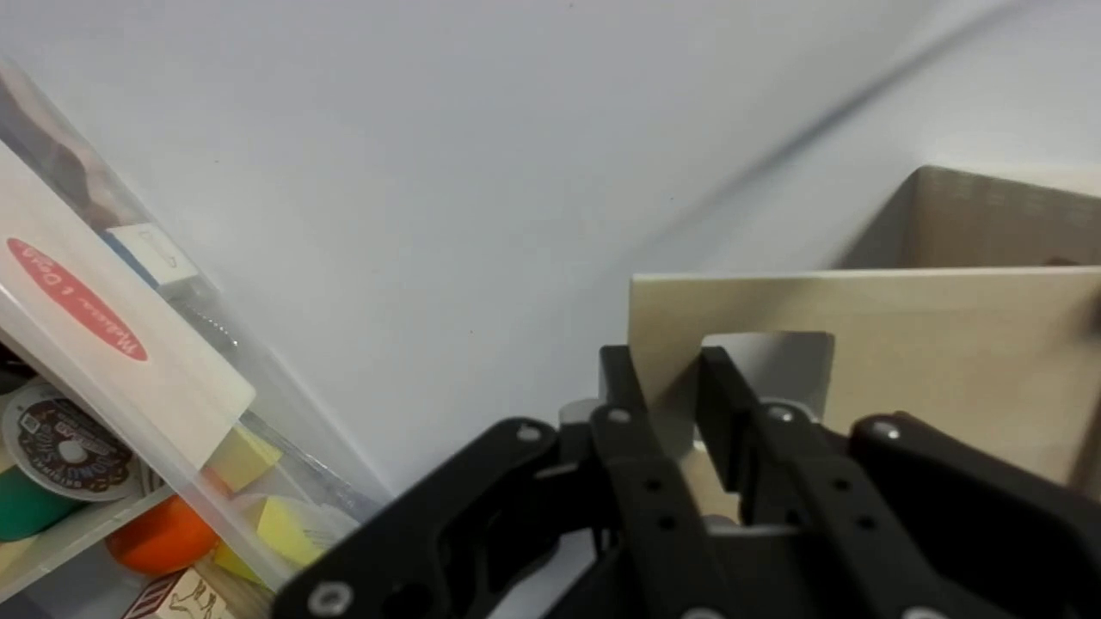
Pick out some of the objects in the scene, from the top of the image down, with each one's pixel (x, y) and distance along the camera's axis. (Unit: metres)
1. white eraser: [147, 249], 0.261 m
2. coffee pod: [57, 444], 0.222 m
3. clear plastic bin: [283, 446], 0.306 m
4. yellow sticky note: [242, 457], 0.295 m
5. green round object: [27, 508], 0.265 m
6. yellow sticky note: [298, 532], 0.313 m
7. orange ball: [170, 536], 0.281 m

